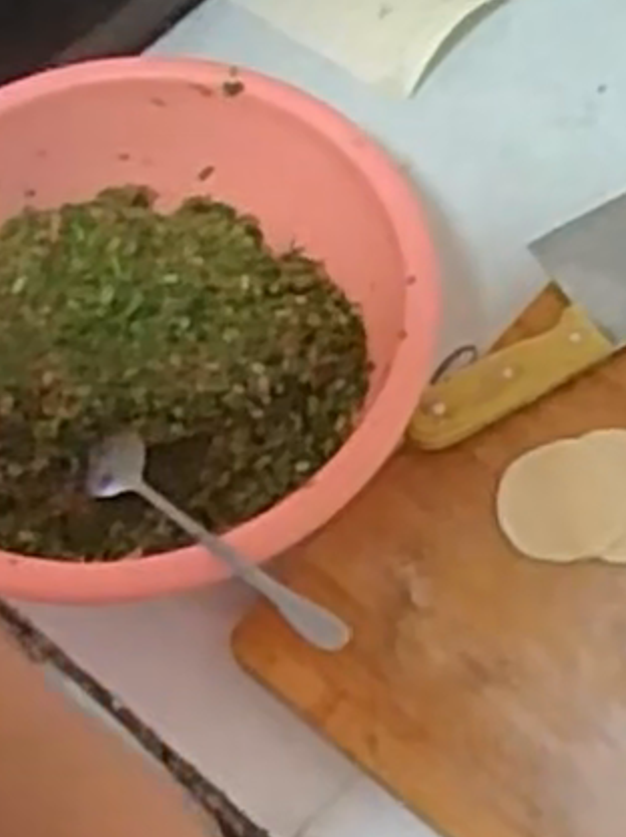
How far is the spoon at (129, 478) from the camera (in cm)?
60.9
